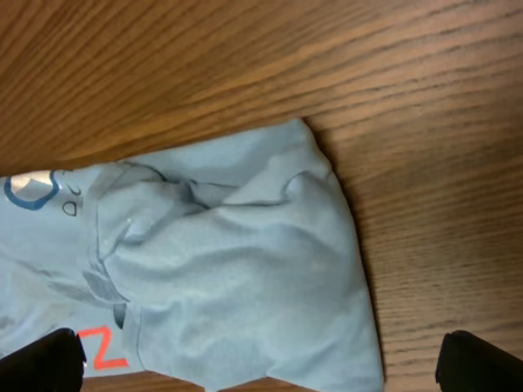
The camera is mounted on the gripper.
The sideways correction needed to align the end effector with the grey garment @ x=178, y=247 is 5.0 centimetres left.
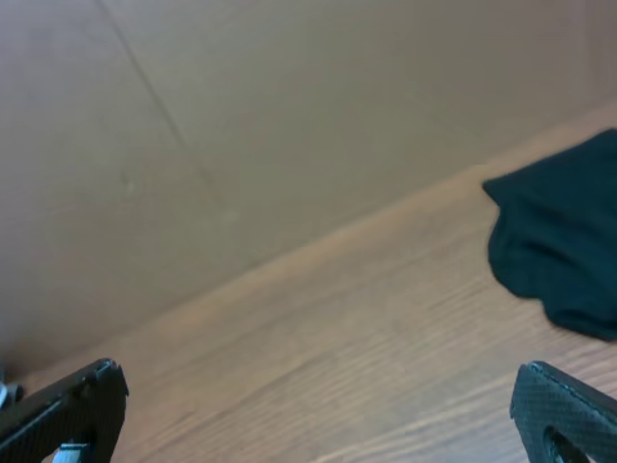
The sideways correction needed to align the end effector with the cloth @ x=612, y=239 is 28.9 centimetres right.
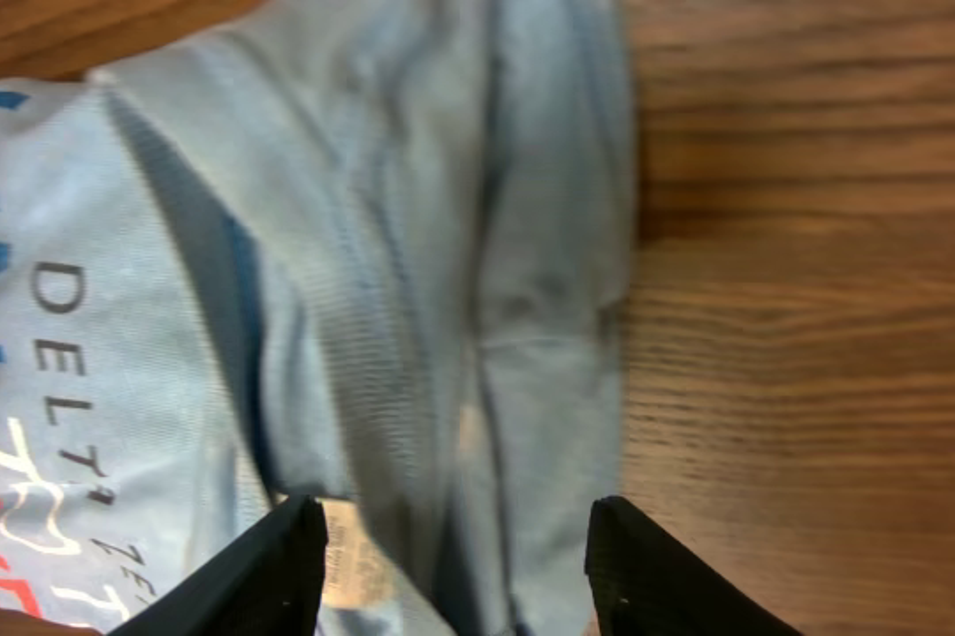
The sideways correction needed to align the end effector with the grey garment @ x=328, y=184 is 2.2 centimetres left.
